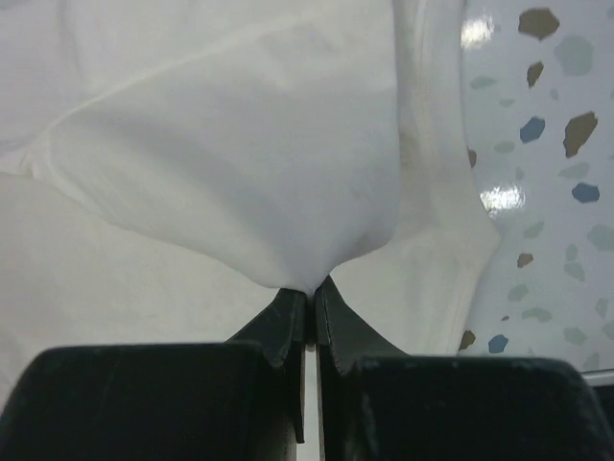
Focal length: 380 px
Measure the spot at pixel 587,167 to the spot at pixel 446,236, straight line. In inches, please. 3.5 inches.
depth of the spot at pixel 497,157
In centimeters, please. 23.1 centimeters.
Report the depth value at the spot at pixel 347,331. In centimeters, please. 8.7 centimeters.
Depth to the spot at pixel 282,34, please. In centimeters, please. 22.0 centimeters.
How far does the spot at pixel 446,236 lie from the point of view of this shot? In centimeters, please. 25.0 centimeters.
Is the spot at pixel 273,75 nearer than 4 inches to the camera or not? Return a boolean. False
